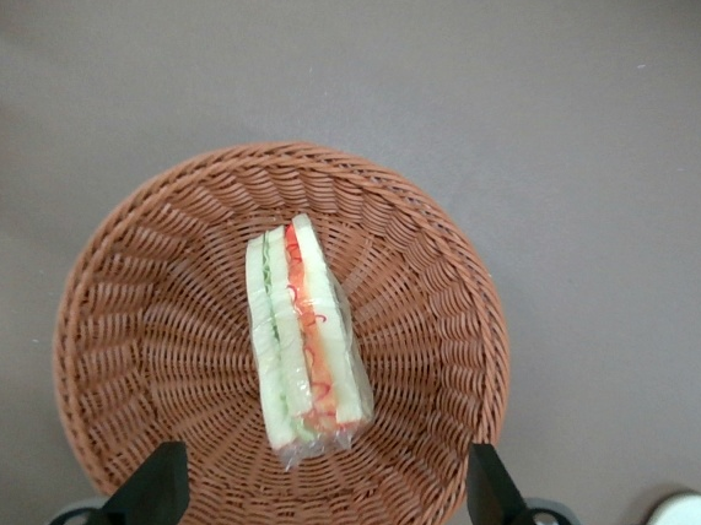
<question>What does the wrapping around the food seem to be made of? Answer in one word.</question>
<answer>Plastic</answer>
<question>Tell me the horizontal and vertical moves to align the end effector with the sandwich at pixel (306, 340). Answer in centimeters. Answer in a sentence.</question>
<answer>To line the gripper up with the sandwich at pixel (306, 340), it should move 1.9 cm to the left and 1.5 cm up.</answer>
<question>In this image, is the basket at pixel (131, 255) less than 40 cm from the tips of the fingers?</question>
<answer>yes</answer>
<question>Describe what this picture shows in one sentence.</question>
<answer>A wrapped sandwich with white bread and red and green filling lies in a round brown woven basket, with two dark gripper fingers at the bottom edge.</answer>
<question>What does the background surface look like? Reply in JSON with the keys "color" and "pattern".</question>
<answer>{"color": "grey", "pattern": "plain"}</answer>
